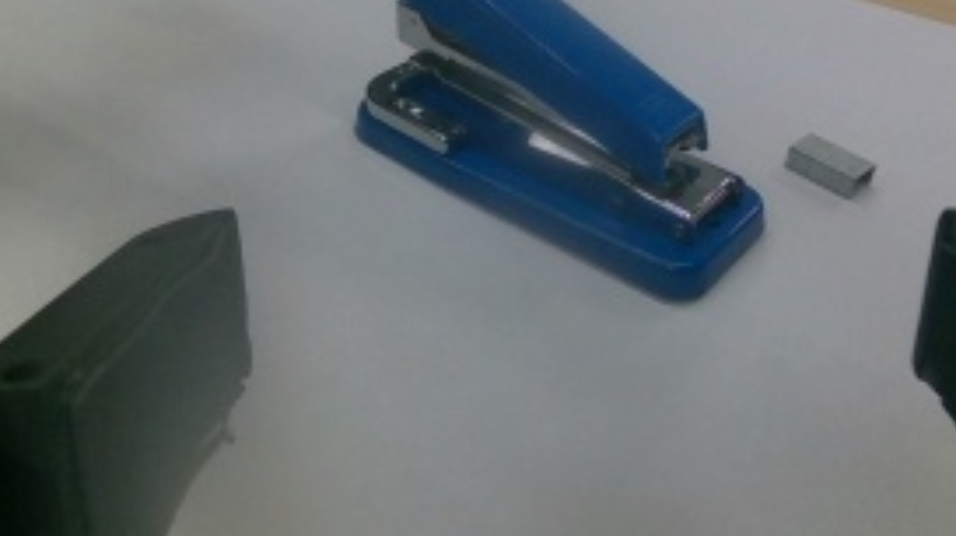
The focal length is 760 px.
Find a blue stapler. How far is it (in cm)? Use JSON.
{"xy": [523, 113], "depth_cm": 22.6}
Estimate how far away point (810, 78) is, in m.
0.29
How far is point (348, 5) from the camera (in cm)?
34.8
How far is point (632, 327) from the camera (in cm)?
19.1
